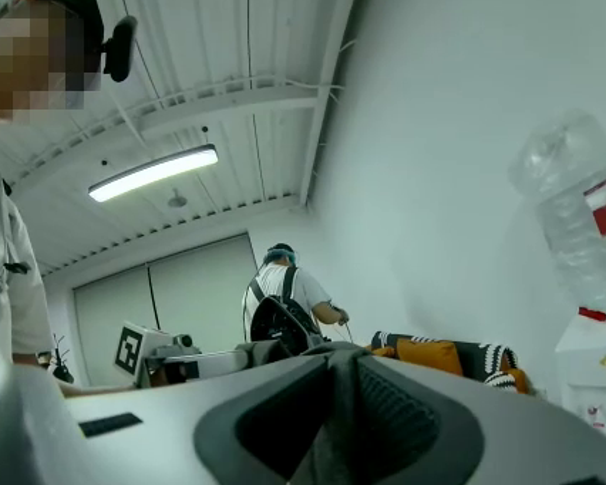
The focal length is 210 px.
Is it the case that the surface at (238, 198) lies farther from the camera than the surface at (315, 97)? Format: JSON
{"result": true}
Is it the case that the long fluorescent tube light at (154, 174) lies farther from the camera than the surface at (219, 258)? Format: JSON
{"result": false}
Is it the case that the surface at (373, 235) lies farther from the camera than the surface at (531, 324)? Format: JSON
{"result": true}
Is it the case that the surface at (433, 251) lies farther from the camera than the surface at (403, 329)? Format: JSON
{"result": false}
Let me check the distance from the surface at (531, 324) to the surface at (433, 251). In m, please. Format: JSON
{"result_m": 0.64}
